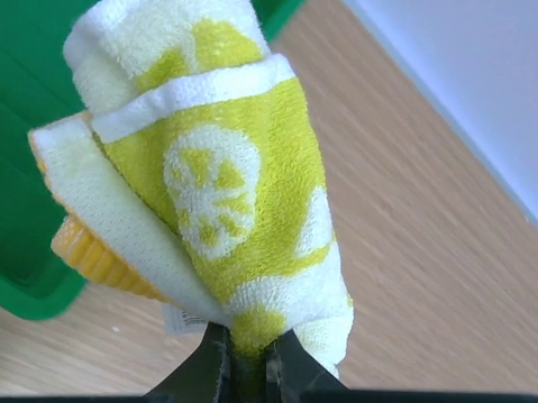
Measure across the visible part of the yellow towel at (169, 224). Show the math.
Physical span ≈ 7.4 cm
Opposite edges: (55, 249), (326, 192)
Span in pixels = sqrt((326 - 55)^2 + (249 - 192)^2) = 277 px
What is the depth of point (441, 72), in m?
0.51
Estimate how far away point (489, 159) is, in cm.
60.1
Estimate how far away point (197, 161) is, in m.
0.10
